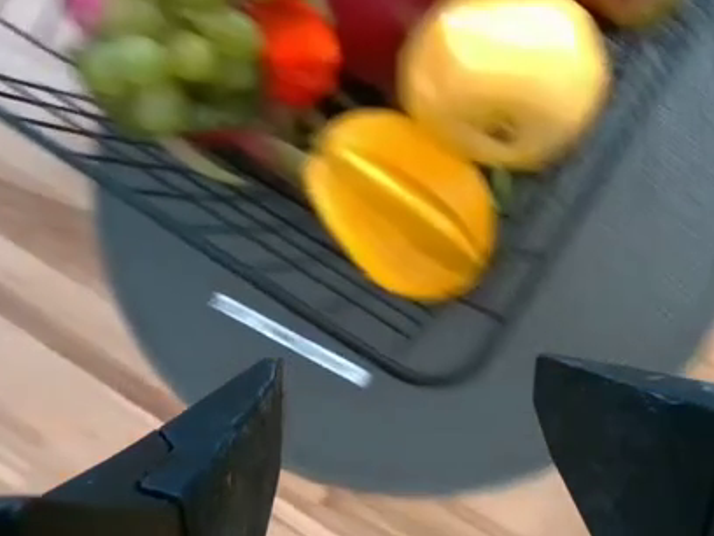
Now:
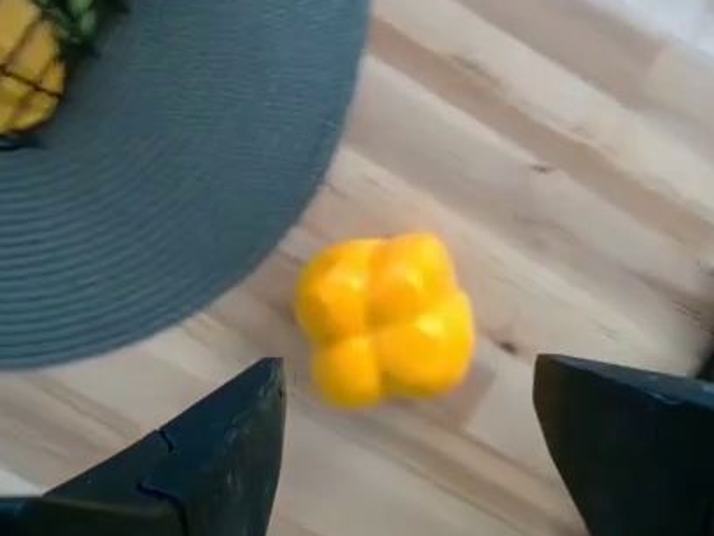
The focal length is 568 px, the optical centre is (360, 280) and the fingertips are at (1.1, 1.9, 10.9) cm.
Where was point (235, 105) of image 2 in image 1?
[629, 250]
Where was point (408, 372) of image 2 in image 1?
out of view
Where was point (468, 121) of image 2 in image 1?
out of view
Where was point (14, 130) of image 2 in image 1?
[453, 296]
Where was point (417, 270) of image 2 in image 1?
out of view
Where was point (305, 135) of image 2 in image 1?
[700, 274]
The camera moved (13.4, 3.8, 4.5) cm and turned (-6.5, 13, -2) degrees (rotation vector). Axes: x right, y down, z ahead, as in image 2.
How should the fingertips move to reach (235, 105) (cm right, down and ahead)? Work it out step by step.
In image 1: (629, 250)
Lens distortion: small
Corrected for the turn = (629, 250) rotated by (6.5, -13, 2) degrees = (488, 196)
Shift in x = 488 - 235 = 253 px
Pixels from centre = 488 - 360 = 128 px
Depth = (focal length * move right - pixels from centre * move ahead) / shift = (568 * 13.4 - 128 * 4.5) / 253 = (7611.2 - 576) / 253 = 7035.2 / 253 = 27.8 cm
Right of the camera = (x - centre x) * depth / focal length = (235 - 360) * 27.8 / 568 = -6.1 cm
Down from the camera = (y - centre y) * depth / focal length = (105 - 280) * 27.8 / 568 = -8.6 cm
From the fingertips = (right, down, depth) - fingertips = (-6.1, -8.6, 27.8) - (1.1, 1.9, 10.9) = (-7.2, -10.5, 16.9) cm
Is that point where the fingertips would close? no
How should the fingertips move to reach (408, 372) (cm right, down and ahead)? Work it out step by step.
In image 1: out of view, so can't triangulate
Depth by eye ~ 21.1 cm
Right of the camera = (x - centre x) * depth / focal length = (408 - 360) * 21.1 / 568 = 1.8 cm
Down from the camera = (y - centre y) * depth / focal length = (372 - 280) * 21.1 / 568 = 3.4 cm
From the fingertips = (right, down, depth) - fingertips = (1.8, 3.4, 21.1) - (1.1, 1.9, 10.9) = (0.7, 1.5, 10.2) cm
Is that point where the fingertips would close? no
